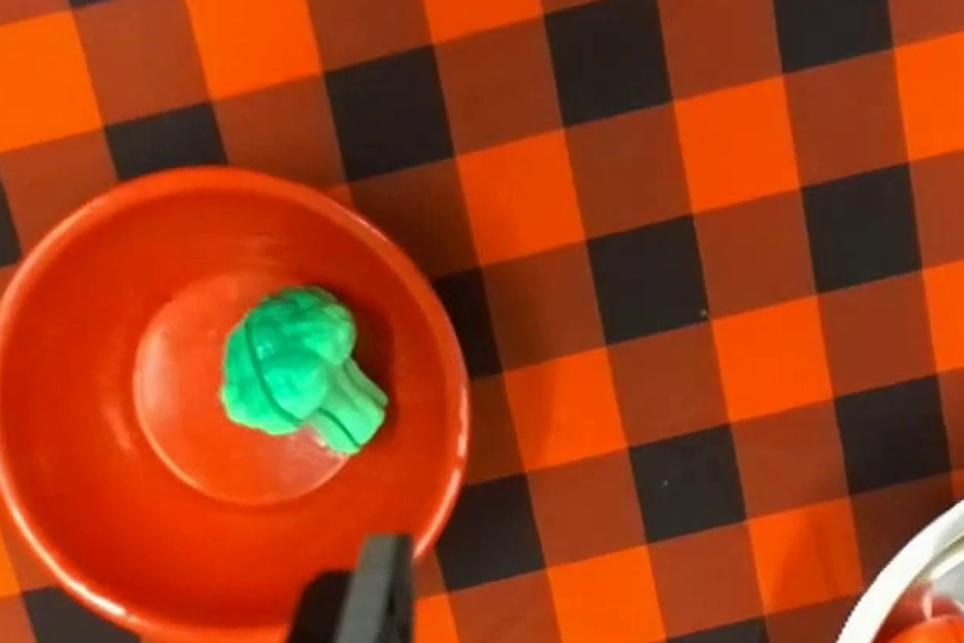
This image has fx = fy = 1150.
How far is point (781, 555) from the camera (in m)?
0.456
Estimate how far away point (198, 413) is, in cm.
44.3
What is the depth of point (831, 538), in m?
0.455
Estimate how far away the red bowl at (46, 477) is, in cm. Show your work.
Real span ≈ 16.8 cm
Opposite edges: (13, 523), (423, 276)
Span in the image = √((423 - 13)² + (523 - 276)²) = 479 px
Depth = focal length · real span / span in the image = 1150 · 16.8 / 479 = 40.3 cm
